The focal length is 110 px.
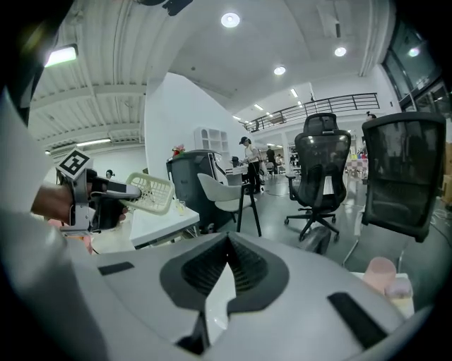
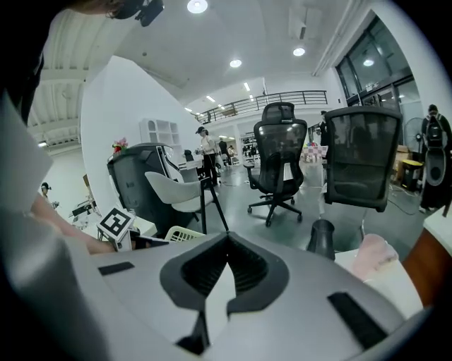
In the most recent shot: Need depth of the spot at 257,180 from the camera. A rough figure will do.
1.1 metres
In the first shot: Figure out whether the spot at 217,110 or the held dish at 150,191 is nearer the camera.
the held dish at 150,191
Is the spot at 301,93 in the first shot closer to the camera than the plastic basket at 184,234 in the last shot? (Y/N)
N
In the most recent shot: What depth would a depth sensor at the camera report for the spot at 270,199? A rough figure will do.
1.4 metres
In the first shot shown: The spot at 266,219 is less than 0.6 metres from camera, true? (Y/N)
N
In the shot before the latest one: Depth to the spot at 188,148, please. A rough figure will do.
2.5 metres
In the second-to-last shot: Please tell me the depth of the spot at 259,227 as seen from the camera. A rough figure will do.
1.1 metres
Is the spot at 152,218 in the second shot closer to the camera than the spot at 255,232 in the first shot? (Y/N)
Y
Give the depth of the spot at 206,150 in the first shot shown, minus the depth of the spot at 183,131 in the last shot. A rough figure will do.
-1.7 metres
